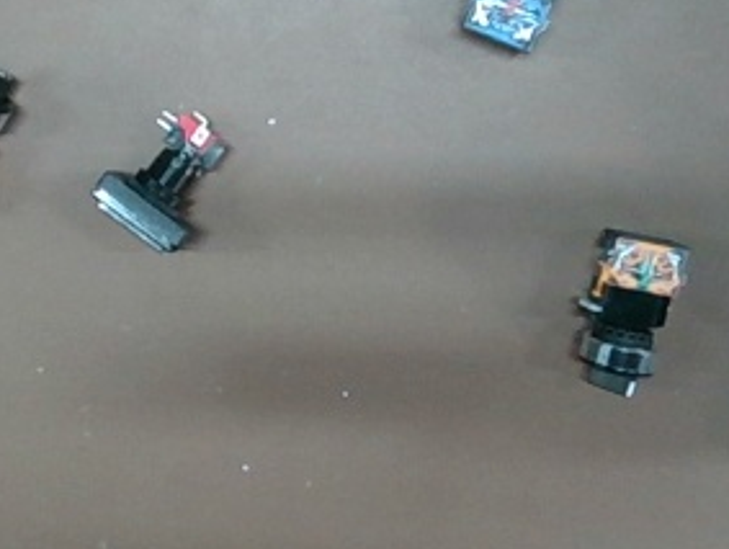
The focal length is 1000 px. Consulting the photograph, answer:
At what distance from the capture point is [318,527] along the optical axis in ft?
1.775

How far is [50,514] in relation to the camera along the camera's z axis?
0.541 m

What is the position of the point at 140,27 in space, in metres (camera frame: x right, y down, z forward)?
(-0.112, -0.124, 0.486)

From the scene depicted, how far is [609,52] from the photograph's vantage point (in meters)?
0.489

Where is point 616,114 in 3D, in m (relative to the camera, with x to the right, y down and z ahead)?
(0.120, -0.078, 0.495)

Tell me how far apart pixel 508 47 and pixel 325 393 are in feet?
0.645

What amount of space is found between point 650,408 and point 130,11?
330 mm

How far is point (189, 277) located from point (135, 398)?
74mm

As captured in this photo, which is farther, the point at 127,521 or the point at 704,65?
the point at 127,521

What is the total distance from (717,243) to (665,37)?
10.4 centimetres

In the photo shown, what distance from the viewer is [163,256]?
1.674 feet

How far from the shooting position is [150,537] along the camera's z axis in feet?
1.783

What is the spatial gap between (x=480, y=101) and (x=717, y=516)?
0.246 metres

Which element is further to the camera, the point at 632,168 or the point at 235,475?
the point at 235,475

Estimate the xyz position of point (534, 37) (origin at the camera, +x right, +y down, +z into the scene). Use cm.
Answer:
(7.6, -10.9, 46.3)

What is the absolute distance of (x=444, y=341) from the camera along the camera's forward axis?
519 millimetres

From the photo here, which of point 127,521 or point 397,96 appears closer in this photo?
point 397,96

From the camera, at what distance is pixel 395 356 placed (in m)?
0.521

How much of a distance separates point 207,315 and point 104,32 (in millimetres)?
154

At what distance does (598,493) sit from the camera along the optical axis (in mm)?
535

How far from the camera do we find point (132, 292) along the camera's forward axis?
51.4cm
